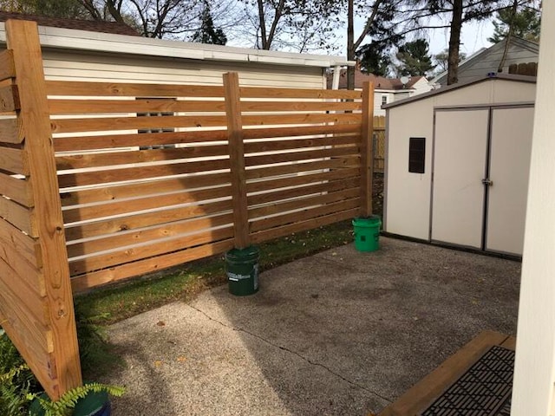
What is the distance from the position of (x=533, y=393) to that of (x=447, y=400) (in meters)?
1.63

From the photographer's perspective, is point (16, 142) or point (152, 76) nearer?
point (16, 142)

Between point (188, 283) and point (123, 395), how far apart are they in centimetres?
231

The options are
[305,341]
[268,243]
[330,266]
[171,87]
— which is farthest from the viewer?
[268,243]

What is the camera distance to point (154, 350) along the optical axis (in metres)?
3.96

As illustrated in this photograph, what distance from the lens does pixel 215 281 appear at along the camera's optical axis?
568 cm

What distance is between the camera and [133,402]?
3.23m

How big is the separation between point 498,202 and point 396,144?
183cm

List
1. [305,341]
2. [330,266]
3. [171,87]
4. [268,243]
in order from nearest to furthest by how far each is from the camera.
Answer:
[305,341] < [171,87] < [330,266] < [268,243]

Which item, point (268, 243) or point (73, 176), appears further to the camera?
point (268, 243)

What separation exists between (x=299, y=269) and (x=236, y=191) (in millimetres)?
1383

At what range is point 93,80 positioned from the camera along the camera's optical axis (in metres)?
6.54

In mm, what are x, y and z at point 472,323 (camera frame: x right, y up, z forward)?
(1843, -1096, 4293)

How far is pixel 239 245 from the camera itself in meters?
5.67

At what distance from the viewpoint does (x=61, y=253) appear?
2795 millimetres

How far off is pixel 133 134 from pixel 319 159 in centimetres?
327

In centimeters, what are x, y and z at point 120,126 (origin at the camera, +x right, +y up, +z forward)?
(-156, 81, 449)

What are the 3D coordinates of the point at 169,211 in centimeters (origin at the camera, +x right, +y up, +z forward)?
(-121, -4, 507)

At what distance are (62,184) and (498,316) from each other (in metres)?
4.34

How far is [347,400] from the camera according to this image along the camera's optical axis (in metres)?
3.16

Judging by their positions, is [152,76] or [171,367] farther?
[152,76]

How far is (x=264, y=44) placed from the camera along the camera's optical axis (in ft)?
70.8

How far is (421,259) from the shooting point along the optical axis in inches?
248
